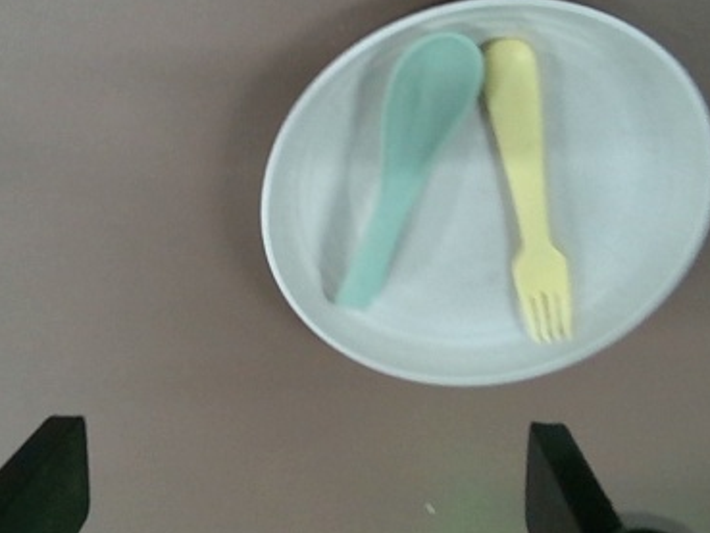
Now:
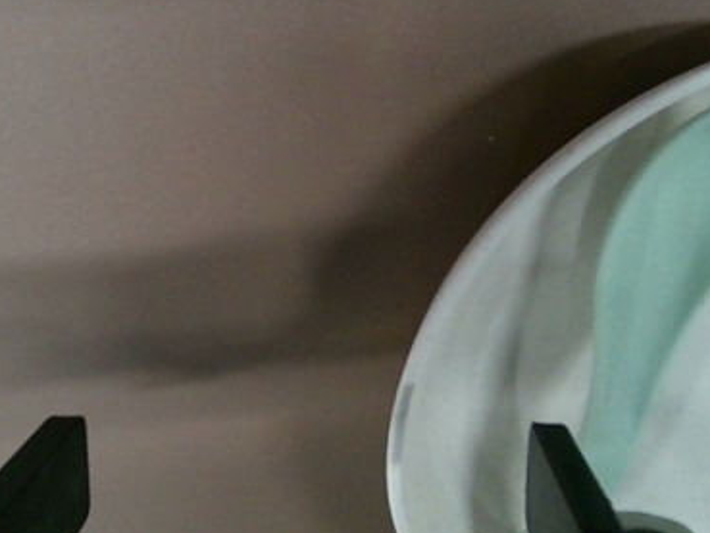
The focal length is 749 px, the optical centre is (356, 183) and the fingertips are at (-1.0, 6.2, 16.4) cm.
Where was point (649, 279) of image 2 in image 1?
[406, 132]
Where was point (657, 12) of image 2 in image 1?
out of view
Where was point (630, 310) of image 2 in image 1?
[396, 150]
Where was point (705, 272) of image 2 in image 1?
[437, 132]
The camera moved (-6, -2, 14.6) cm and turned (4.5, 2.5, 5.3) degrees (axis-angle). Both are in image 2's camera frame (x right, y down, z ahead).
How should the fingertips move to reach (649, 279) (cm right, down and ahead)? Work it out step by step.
In image 1: (406, 132)
Lens distortion: small
Corrected for the turn = (406, 132) rotated by (-4.5, -2.5, -5.3) degrees = (371, 188)
Shift in x = 371 - 649 = -278 px
Pixels from centre = 371 - 356 = 15 px
Depth = (focal length * move right - pixels from centre * move ahead) / shift = (749 * (-6) - 15 * 14.6) / (-278) = (-4494 - 219) / (-278) = -4713 / (-278) = 17.0 cm
Right of the camera = (x - centre x) * depth / focal length = (649 - 356) * 17.0 / 749 = 6.7 cm
Down from the camera = (y - centre y) * depth / focal length = (279 - 183) * 17.0 / 749 = 2.2 cm
From the fingertips = (right, down, depth) - fingertips = (6.7, 2.2, 17.0) - (-1.0, 6.2, 16.4) = (7.7, -4.0, 0.6) cm
Between the fingers? no
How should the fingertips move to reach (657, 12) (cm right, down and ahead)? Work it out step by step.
In image 1: out of view, so can't triangulate
Depth ~ 15.9 cm
Right of the camera = (x - centre x) * depth / focal length = (657 - 356) * 15.9 / 749 = 6.4 cm
Down from the camera = (y - centre y) * depth / focal length = (12 - 183) * 15.9 / 749 = -3.6 cm
From the fingertips = (right, down, depth) - fingertips = (6.4, -3.6, 15.9) - (-1.0, 6.2, 16.4) = (7.4, -9.8, -0.5) cm
Between the fingers? no
